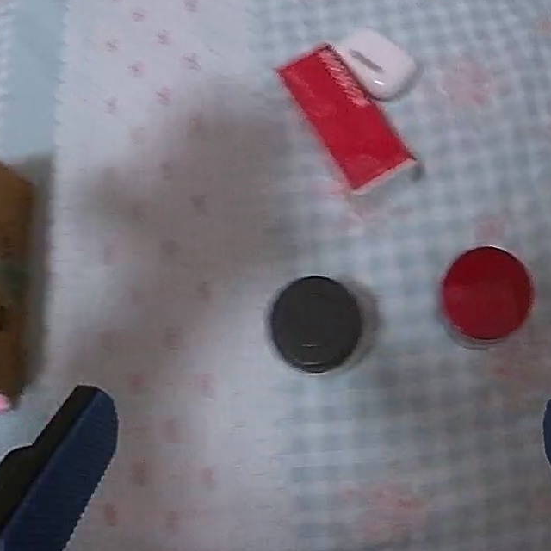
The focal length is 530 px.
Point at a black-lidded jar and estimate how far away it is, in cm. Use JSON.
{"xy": [314, 322], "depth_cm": 26.8}
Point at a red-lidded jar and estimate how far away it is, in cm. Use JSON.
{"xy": [485, 293], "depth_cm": 26.5}
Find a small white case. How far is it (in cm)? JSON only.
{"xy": [383, 62], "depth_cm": 33.7}
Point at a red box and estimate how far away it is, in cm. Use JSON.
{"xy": [349, 120], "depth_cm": 29.9}
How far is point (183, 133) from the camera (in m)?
0.35
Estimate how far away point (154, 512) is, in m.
0.28
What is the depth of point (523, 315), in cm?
25.8
